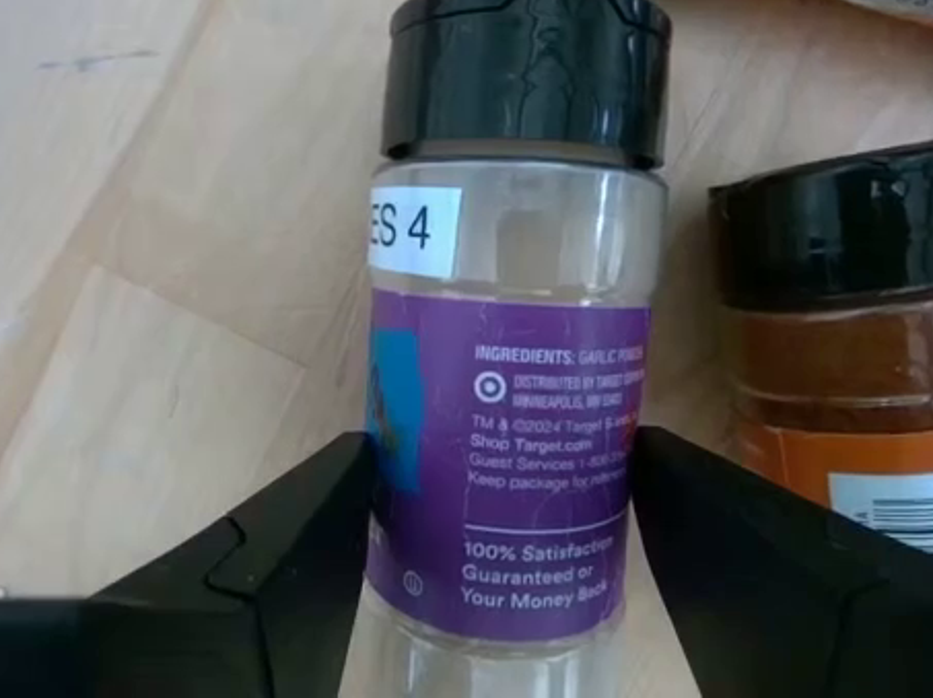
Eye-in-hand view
### Imagine showing someone this image flipped left-to-right; which object would they see farther right, the small jar at [517, 200] or the spice jar at [874, 283]?
the small jar

### Are both of these false from the camera's view: 'the spice jar at [874, 283] is left of the gripper' and 'the gripper is right of the spice jar at [874, 283]'?
yes

